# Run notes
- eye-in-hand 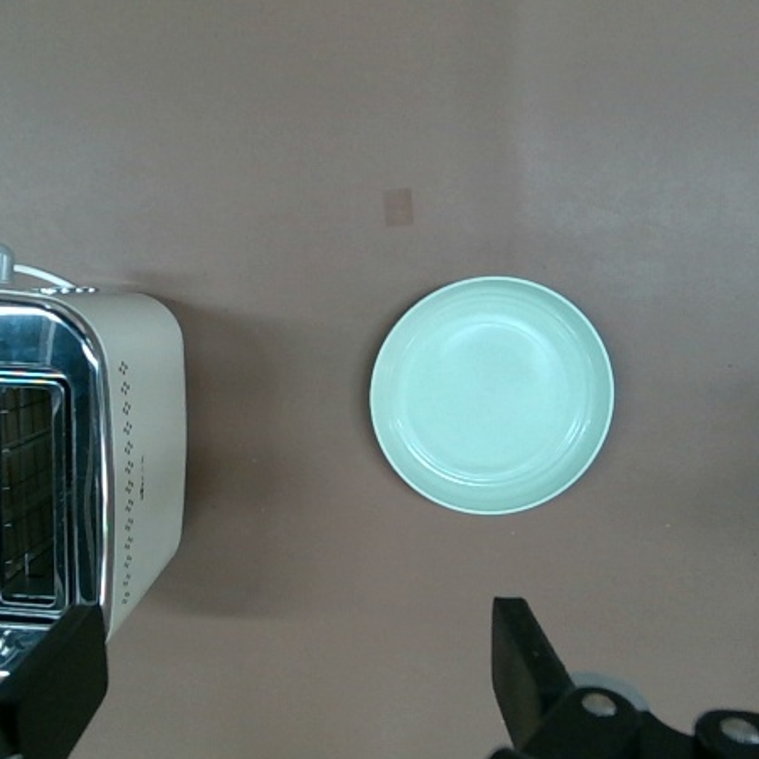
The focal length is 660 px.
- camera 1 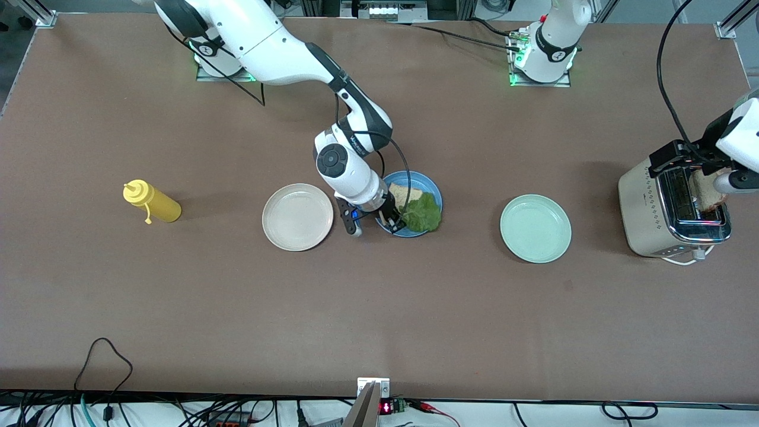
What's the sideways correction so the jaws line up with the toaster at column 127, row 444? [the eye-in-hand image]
Measured left/right from the fingertips, the toaster at column 127, row 444 sits 0.132m left.
